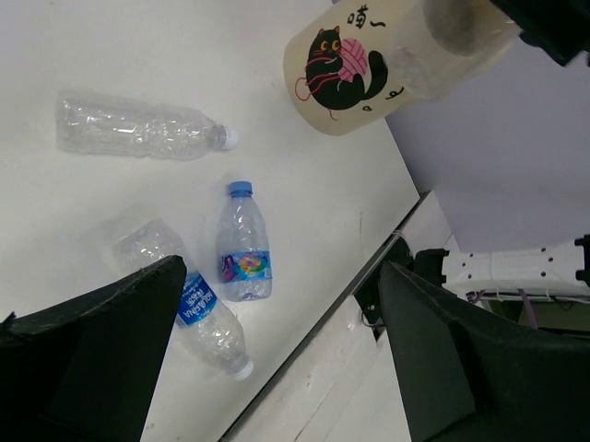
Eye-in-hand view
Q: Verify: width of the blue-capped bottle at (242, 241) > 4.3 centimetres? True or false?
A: True.
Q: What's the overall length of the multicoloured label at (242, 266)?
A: 6.3 centimetres.
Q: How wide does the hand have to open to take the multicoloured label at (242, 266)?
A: 3.5 centimetres.
